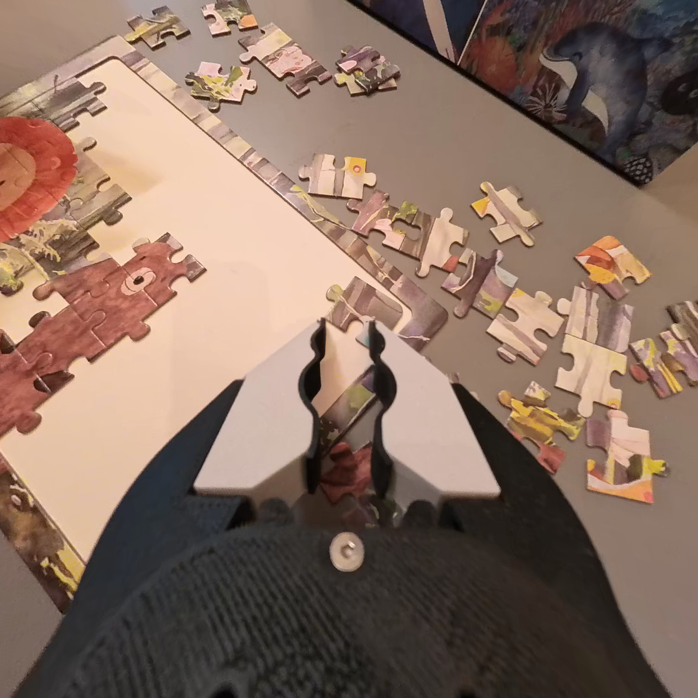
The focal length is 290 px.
What depth does the camera see the picture box @ (585,75) at? [cm] No need to be exact.
18
Find how much deeper the point at (336,89) is than the point at (525,313) in this image. [cm] No need to be exact.
4
The point at (38,586) is it farther from camera than the point at (473,57)?
no
Can you tell how far the point at (64,486) is from the camera? [cm] No need to be exact.
13
farther from camera: the point at (77,311) than the point at (528,496)?
yes
